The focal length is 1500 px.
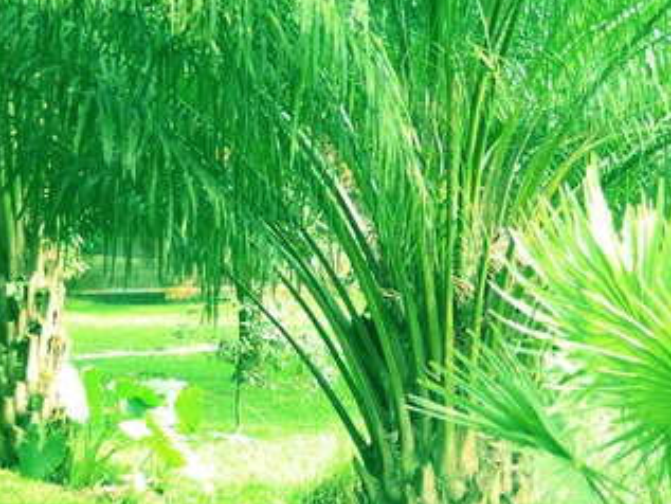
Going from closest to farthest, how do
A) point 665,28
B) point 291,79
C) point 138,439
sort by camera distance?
1. point 291,79
2. point 665,28
3. point 138,439

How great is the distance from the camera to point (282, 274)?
756cm

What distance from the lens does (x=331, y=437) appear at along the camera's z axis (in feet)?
47.7

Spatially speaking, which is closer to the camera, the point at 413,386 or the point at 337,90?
the point at 337,90

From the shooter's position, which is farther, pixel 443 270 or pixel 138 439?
pixel 138 439

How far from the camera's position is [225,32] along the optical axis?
6158mm

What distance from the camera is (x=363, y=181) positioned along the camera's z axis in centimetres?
722

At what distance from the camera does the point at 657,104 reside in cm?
773

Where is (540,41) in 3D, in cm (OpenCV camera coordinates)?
(112, -115, 811)

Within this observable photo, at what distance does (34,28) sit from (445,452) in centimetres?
333

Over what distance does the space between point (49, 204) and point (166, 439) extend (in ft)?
12.6

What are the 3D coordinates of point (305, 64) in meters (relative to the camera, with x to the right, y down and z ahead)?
(-0.11, -0.70, 5.66)

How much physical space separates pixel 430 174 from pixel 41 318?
4.68 metres

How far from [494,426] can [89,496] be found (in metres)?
6.46

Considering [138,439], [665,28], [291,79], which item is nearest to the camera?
[291,79]

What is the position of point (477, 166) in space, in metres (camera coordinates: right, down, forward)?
(0.73, -0.44, 7.73)

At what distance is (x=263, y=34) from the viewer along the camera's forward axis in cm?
587

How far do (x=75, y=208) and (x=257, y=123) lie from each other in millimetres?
1086

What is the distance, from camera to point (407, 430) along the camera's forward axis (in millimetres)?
8171

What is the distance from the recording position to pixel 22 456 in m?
11.1

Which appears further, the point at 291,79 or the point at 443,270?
the point at 443,270

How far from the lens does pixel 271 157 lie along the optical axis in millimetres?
6631

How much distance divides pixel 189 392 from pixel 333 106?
4.66 m
